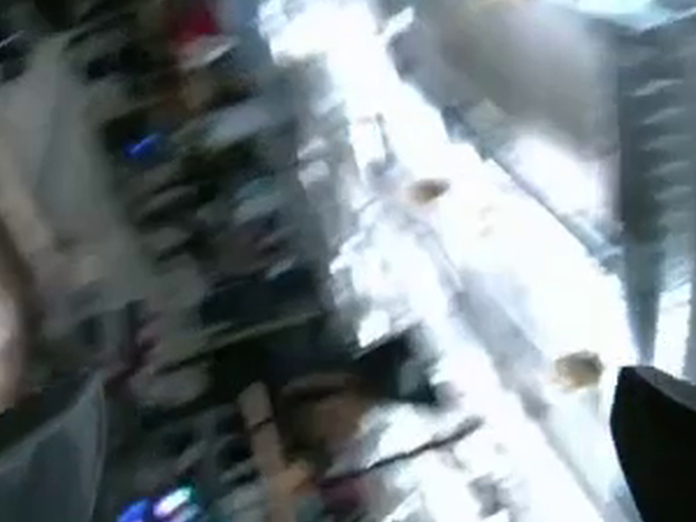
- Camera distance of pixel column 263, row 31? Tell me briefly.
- 4.60 m, roughly.
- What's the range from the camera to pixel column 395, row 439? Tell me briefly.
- Close to 3.65 m.
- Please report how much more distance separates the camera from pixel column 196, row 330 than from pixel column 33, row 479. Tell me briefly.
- By about 3.80 m.
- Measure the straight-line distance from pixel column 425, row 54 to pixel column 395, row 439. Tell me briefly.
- Approximately 2.16 m.
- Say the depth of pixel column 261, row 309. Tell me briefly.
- Looks like 4.09 m.
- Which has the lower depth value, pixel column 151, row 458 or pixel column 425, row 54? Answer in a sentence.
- It's pixel column 151, row 458.
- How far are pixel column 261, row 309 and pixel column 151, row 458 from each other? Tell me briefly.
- 1.15 m
